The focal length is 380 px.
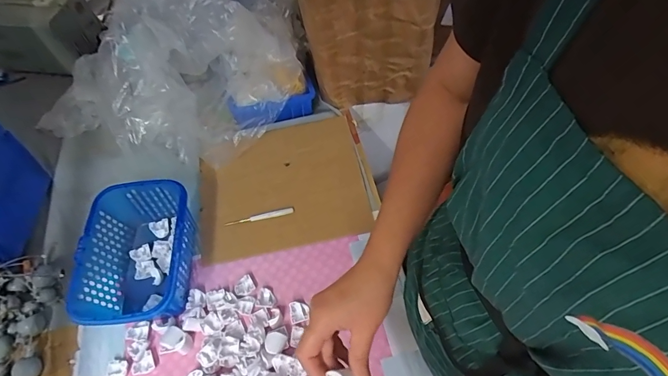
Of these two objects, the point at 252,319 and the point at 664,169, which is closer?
the point at 664,169

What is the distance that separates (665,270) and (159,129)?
2.507 feet

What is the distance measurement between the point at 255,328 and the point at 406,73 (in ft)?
1.907

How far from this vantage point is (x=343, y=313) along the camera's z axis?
1.197 ft

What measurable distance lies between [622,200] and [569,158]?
0.033m

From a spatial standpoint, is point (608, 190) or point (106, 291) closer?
point (608, 190)

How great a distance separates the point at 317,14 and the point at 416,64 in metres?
0.250

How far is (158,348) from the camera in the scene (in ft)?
1.984

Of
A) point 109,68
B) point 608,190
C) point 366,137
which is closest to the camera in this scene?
point 608,190

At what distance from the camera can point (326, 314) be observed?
0.363 metres

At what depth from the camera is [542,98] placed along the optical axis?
0.706 ft

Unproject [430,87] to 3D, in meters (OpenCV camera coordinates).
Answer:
(0.102, -0.108, 0.408)

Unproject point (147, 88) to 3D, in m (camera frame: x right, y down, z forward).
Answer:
(-0.358, -0.191, 0.733)

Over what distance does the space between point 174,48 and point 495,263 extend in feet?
2.220

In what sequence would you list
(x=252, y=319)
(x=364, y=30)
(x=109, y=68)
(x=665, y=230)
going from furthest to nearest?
(x=109, y=68), (x=364, y=30), (x=252, y=319), (x=665, y=230)

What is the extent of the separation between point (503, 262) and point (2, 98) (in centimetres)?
116.6

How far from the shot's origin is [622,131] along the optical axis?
186 millimetres

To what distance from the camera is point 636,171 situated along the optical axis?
18.3 centimetres

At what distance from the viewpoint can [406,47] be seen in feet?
2.445

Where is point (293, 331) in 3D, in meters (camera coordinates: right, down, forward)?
(-0.064, 0.225, 0.600)

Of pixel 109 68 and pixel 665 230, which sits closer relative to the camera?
pixel 665 230

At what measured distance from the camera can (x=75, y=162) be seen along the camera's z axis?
78.5 cm

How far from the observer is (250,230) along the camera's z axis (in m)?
0.708
